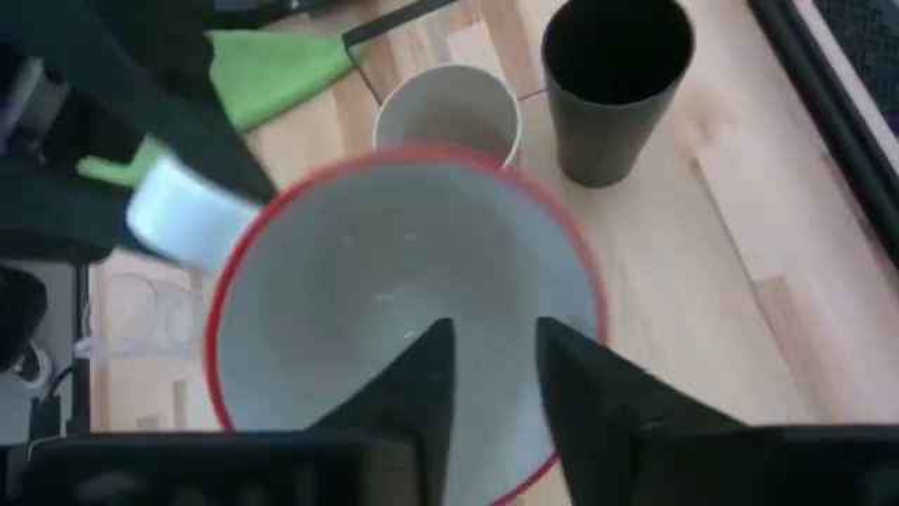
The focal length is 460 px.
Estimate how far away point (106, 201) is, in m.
0.11
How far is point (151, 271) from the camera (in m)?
0.48
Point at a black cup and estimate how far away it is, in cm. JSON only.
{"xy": [613, 83], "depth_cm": 30.9}
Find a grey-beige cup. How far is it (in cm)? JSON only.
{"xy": [451, 113], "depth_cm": 29.2}
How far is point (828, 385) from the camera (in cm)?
32.7
